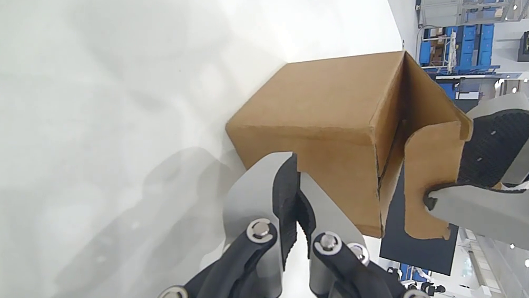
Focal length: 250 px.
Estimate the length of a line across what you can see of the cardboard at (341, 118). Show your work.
Actual size ≈ 12.2 cm
Edge pixels: (271, 78), (453, 182)
Size in pixels = √((453 - 271)² + (182 - 78)²) = 210 px
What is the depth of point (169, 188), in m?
0.12
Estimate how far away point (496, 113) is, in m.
0.12
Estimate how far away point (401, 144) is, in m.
0.16
